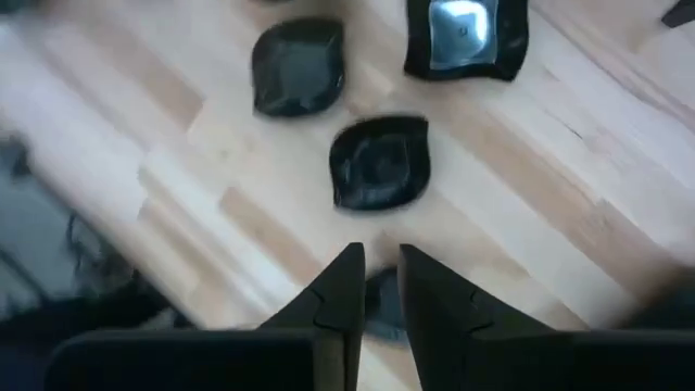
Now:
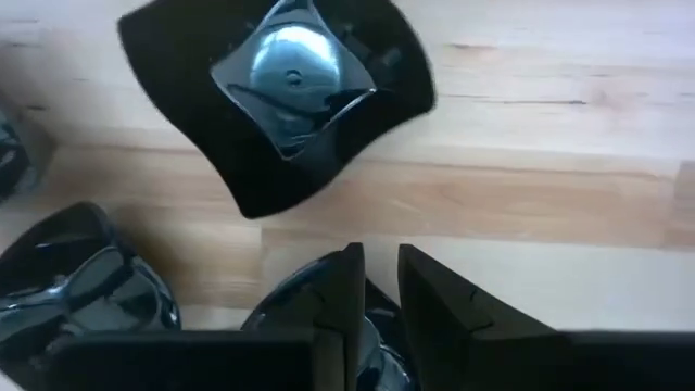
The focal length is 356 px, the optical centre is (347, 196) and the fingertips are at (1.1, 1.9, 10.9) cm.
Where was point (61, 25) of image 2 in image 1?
out of view
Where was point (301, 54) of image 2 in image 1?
[474, 23]
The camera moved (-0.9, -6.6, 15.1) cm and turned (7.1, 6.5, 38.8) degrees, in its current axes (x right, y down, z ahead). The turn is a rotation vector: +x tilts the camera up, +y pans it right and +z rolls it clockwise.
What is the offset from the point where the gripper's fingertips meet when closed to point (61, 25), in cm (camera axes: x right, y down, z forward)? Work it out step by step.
In image 1: out of view, so can't triangulate
Depth ≈ 16.2 cm
Right of the camera ≈ -13.2 cm
Down from the camera ≈ -7.9 cm
From the fingertips = (right, down, depth) − fingertips = (-13.2, -7.9, 16.2) − (1.1, 1.9, 10.9) = (-14.3, -9.8, 5.3) cm
Is that point where the fingertips would close? no
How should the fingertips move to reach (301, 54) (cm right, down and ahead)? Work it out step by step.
In image 1: (474, 23)
Lens distortion: small, but the point shifts too little to triangulate reliably
Depth ≈ 15.1 cm
Right of the camera = (x − centre x) × depth ÷ focal length = (301 − 347) × 15.1 ÷ 356 = -2.0 cm
Down from the camera = (y − centre y) × depth ÷ focal length = (54 − 196) × 15.1 ÷ 356 = -6.0 cm
From the fingertips = (right, down, depth) − fingertips = (-2.0, -6.0, 15.1) − (1.1, 1.9, 10.9) = (-3.1, -7.9, 4.2) cm
Is that point where the fingertips would close? no
